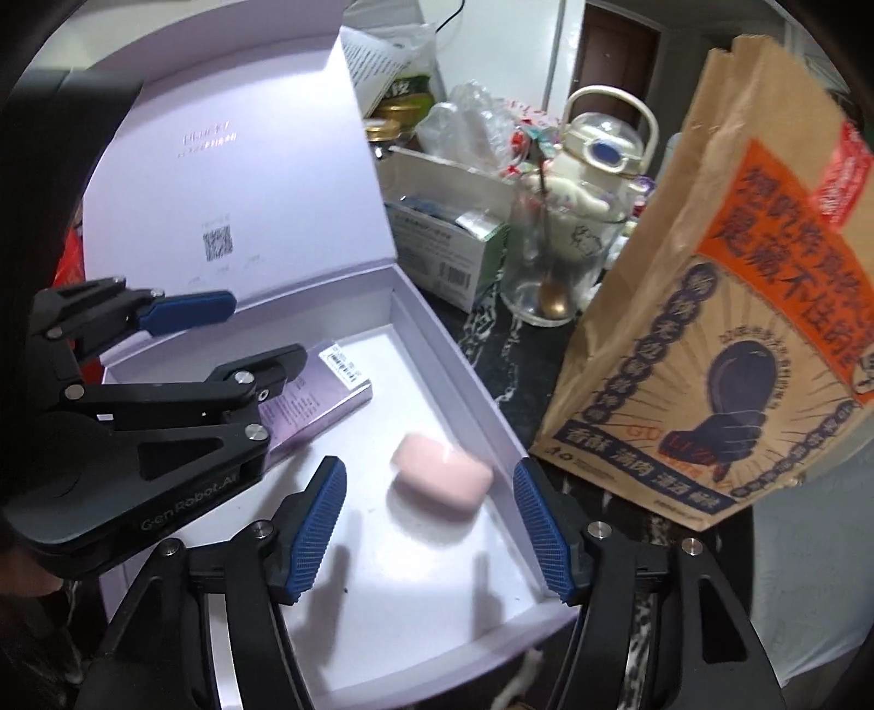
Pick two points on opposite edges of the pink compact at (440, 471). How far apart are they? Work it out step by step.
Real size: about 2.7 cm
Opposite edges: (429, 496), (453, 447)
Size in pixels = sqrt((453 - 429)^2 + (496 - 447)^2) = 55 px
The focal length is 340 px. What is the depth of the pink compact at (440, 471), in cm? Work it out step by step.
Distance from the camera = focal length * real size / size in pixels = 340 * 2.7 / 55 = 16.7 cm
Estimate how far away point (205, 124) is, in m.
0.144
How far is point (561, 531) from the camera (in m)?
0.069
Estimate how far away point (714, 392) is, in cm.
10.5
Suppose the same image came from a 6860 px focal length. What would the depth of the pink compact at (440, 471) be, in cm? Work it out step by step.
Distance from the camera = focal length * real size / size in pixels = 6860 * 2.7 / 55 = 336.8 cm
